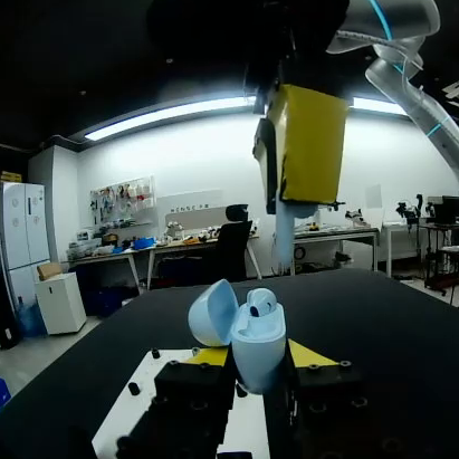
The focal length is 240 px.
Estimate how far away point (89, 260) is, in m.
2.44
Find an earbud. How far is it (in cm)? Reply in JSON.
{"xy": [260, 298], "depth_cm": 11.7}
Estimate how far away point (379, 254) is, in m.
3.04
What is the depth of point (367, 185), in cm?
297.0
